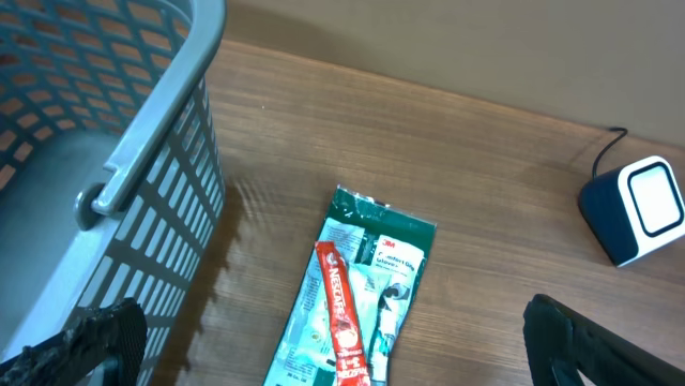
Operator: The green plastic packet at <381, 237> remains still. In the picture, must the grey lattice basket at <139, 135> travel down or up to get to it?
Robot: Down.
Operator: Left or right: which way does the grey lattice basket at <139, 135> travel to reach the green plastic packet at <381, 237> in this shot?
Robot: Right.
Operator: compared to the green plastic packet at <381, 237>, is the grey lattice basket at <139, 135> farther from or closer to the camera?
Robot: Closer.
